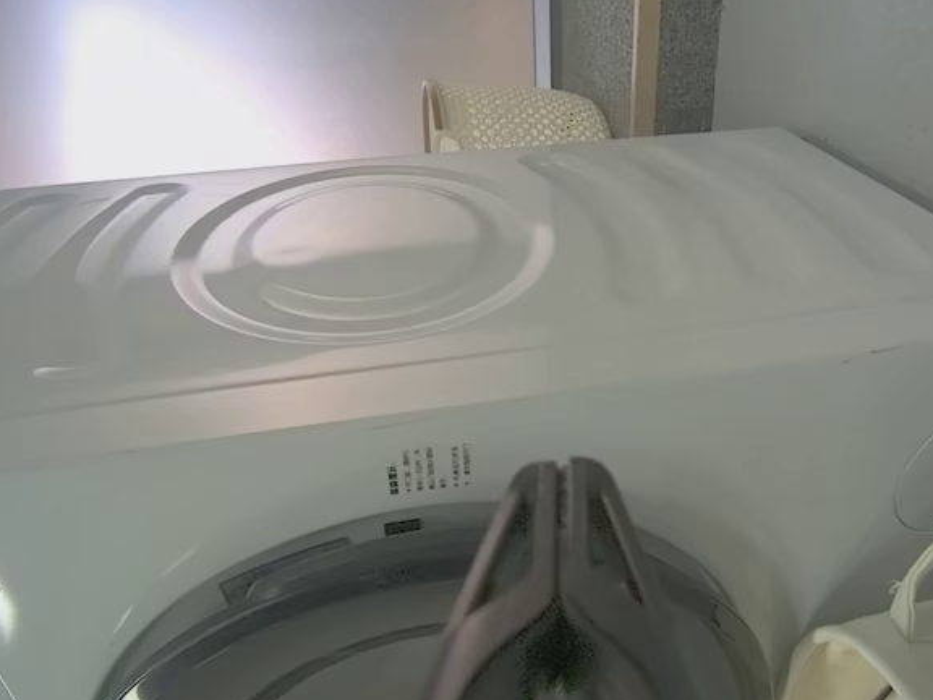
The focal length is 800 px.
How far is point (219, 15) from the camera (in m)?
1.061
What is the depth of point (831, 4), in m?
0.709
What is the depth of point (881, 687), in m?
0.523
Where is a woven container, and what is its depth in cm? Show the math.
Position in the image: (511, 115)
Edges: (423, 116), (604, 116)
Size in the image = 604 - 423 = 181 px
Real size ≈ 21.6 cm
Depth = focal length × real size / size in the image = 800 × 21.6 / 181 = 95.5 cm
